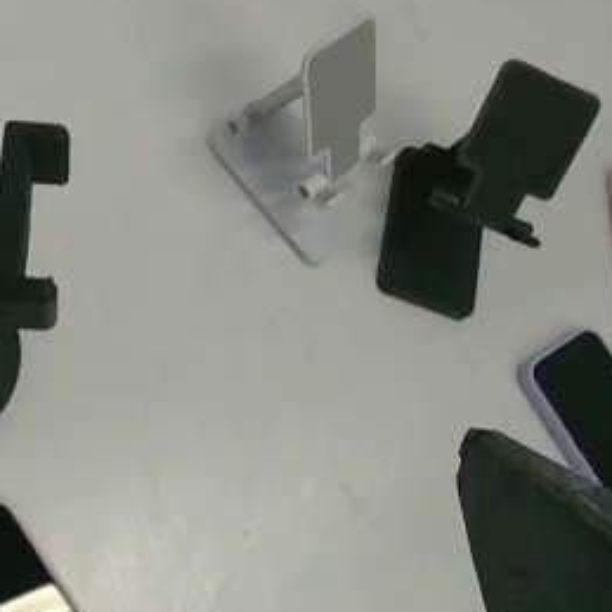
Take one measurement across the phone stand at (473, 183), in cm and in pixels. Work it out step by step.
Physical size ≈ 16.1 cm
Opposite edges: (418, 305), (528, 67)
Size in pixels = sqrt((528 - 418)^2 + (305 - 67)^2) = 262 px
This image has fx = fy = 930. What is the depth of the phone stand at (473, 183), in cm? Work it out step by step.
Depth = focal length * physical size / size in pixels = 930 * 16.1 / 262 = 57.1 cm
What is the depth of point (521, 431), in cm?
60.8
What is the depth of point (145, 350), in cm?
54.2
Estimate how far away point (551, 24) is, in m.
0.741
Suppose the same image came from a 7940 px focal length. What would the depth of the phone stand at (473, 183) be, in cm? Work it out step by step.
Depth = focal length * physical size / size in pixels = 7940 * 16.1 / 262 = 487.9 cm
